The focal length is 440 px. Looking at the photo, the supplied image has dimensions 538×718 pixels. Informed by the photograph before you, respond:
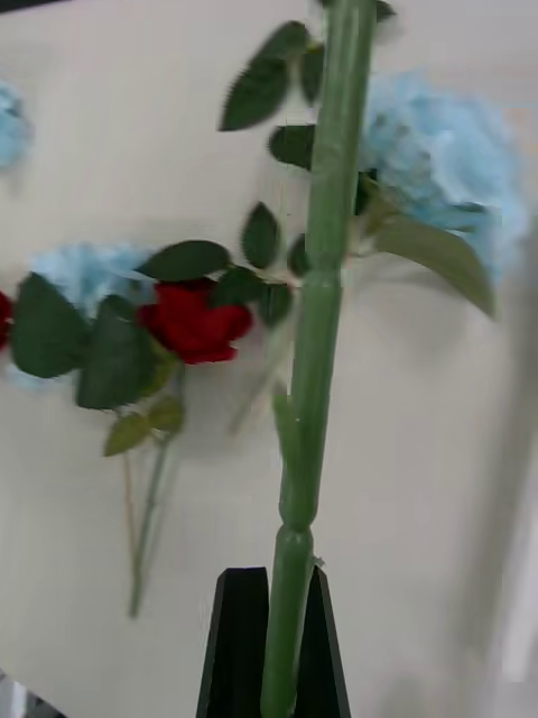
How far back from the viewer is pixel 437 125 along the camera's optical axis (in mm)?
254

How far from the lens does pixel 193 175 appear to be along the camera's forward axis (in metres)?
0.40

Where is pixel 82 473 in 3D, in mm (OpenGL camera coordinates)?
(-179, -112, -433)

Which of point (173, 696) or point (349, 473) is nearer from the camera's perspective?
point (349, 473)

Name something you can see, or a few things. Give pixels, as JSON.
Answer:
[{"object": "thick green stem", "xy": [319, 293]}]

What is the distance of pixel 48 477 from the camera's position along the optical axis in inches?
17.72

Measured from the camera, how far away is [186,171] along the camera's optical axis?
408mm

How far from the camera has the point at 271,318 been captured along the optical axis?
1.106ft

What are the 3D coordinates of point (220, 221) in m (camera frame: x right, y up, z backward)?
(-0.038, 0.123, -0.390)

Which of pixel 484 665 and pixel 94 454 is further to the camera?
pixel 94 454

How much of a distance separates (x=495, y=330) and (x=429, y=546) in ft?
0.52

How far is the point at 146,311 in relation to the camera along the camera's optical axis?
1.150ft

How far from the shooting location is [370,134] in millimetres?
298

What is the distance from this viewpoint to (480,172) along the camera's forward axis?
25.5 cm

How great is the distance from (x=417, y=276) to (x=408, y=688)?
11.57 inches

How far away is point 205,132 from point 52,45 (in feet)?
0.82

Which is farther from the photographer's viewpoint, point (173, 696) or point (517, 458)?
point (173, 696)

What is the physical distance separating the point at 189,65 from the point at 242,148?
0.11m
